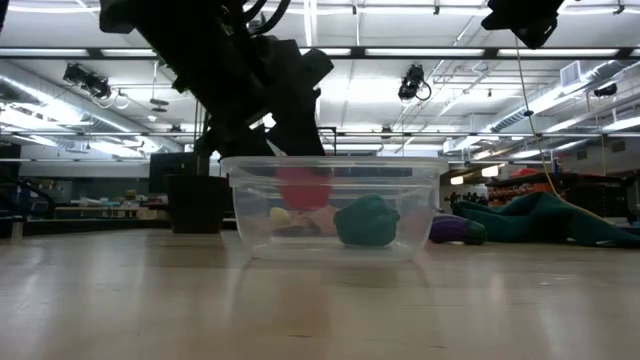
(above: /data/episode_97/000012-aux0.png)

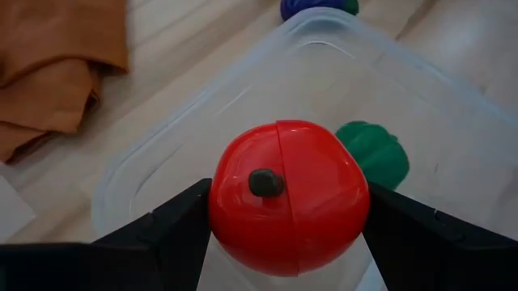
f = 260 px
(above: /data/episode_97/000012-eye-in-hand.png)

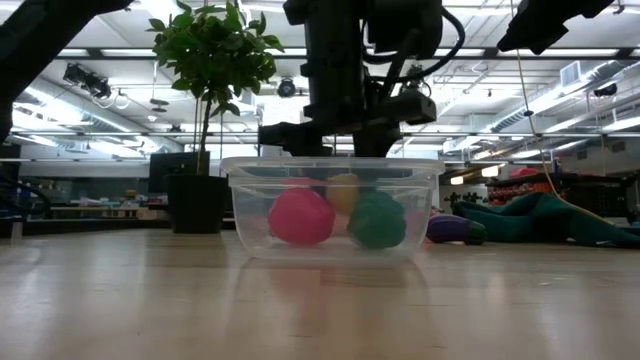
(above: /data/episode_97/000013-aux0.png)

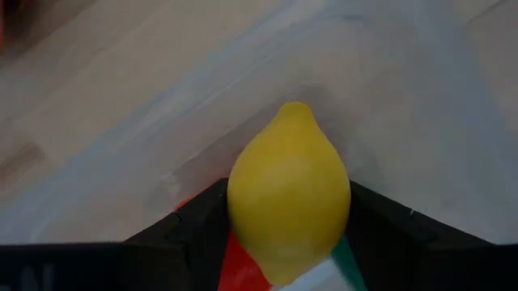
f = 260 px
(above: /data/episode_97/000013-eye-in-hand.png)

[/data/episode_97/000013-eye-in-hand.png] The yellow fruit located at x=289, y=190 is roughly 1.7 in across.
